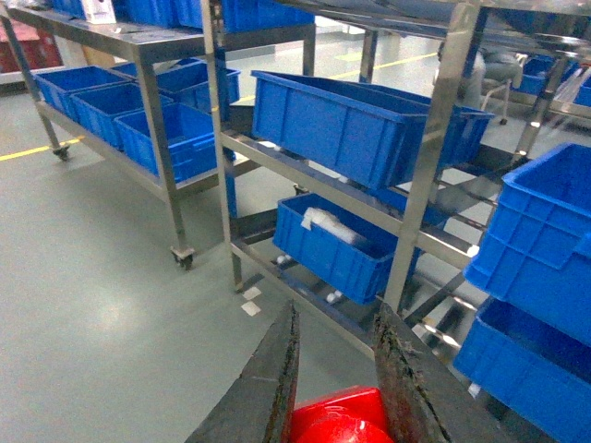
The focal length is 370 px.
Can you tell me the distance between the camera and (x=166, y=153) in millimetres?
1274

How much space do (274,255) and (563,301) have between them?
1.242m

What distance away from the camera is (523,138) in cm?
115.8

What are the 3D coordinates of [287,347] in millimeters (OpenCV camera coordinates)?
(-3, 25, 79)

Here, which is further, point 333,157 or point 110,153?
point 110,153

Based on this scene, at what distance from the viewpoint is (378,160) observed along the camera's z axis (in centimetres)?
80.3

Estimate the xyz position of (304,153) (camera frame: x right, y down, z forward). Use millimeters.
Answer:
(8, -197, 948)

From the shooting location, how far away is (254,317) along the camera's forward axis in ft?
4.538

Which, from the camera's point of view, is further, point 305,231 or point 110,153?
point 110,153

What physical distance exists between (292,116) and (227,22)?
558 mm

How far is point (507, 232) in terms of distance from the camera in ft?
1.607

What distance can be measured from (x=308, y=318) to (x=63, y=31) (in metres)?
1.439

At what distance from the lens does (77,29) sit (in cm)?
131.0

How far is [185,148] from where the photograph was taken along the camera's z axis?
136.2 centimetres

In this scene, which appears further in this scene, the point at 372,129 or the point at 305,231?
the point at 305,231

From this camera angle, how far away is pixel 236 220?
4.216ft

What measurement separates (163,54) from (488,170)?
3.693 feet

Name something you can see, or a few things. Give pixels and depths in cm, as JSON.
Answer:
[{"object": "red block", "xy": [339, 418], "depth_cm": 8.3}, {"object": "shelf", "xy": [433, 137], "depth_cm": 63.1}]
